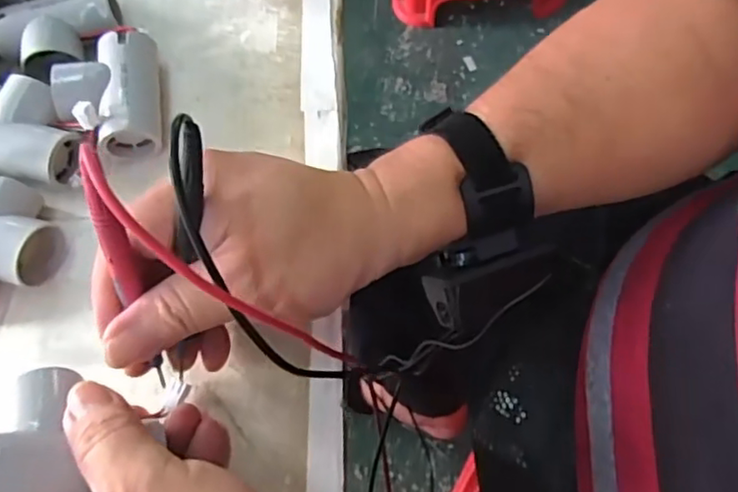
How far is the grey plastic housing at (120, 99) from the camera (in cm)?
37.0
